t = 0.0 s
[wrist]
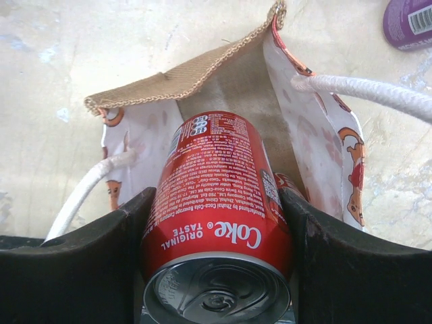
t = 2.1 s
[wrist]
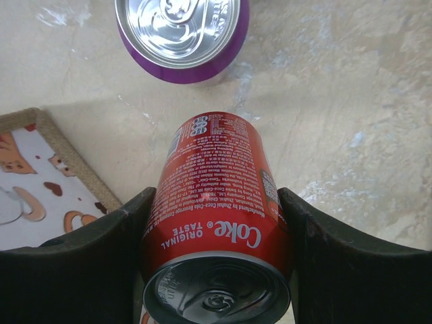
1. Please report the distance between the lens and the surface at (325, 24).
218 millimeters.
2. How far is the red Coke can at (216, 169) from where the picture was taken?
115 millimeters.
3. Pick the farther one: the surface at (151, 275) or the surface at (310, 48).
The surface at (310, 48).
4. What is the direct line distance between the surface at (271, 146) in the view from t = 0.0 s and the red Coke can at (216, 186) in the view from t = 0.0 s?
228 millimeters.
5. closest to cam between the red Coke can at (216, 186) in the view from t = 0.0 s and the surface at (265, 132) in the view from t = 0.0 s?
The red Coke can at (216, 186) in the view from t = 0.0 s.
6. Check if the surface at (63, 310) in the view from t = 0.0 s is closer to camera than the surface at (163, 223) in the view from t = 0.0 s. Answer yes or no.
Yes.
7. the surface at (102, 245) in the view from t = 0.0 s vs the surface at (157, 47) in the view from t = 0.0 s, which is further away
The surface at (157, 47) in the view from t = 0.0 s.
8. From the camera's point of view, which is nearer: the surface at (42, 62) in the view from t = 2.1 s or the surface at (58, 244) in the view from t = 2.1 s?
The surface at (58, 244) in the view from t = 2.1 s.
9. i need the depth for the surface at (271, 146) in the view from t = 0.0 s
323 millimeters.
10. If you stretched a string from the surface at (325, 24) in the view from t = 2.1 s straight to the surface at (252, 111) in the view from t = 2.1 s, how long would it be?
93 millimeters.
